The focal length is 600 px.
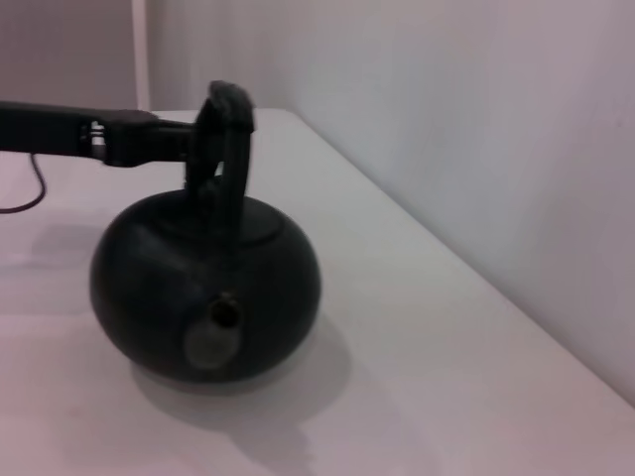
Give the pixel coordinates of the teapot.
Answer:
(203, 288)

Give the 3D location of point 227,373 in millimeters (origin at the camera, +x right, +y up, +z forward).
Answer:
(-50, -70, 314)

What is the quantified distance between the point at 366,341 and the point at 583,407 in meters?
0.14

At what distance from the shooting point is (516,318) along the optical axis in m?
0.45

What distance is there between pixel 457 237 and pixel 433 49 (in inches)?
6.54

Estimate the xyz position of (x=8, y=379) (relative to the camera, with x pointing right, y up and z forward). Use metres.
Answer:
(-0.181, -0.080, 0.348)

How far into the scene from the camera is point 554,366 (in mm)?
410

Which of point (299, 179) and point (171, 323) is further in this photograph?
point (299, 179)

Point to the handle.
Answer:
[229, 104]

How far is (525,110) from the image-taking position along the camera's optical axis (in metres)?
0.44

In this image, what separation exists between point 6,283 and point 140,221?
165 millimetres

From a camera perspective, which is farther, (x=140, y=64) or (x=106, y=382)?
(x=140, y=64)

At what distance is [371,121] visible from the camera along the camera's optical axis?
2.069 feet

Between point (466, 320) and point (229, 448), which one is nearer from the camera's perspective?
point (229, 448)

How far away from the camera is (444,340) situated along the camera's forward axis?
420 mm

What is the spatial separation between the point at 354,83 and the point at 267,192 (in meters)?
0.17

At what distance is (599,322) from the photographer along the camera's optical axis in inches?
16.26

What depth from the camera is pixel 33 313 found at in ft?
1.30

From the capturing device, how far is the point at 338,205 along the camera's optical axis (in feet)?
1.88
